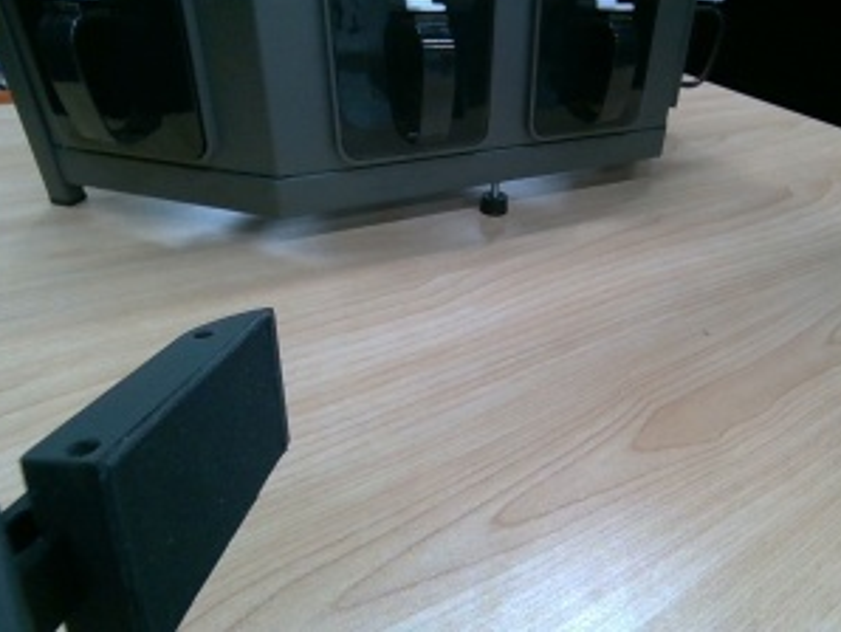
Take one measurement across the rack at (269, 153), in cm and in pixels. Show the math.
Physical size ≈ 38.3 cm
Edges: (9, 86), (681, 86)
Apparent size = 681 - 9 = 672 px
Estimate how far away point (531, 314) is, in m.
0.292
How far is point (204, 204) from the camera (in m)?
0.317
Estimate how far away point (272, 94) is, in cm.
27.9
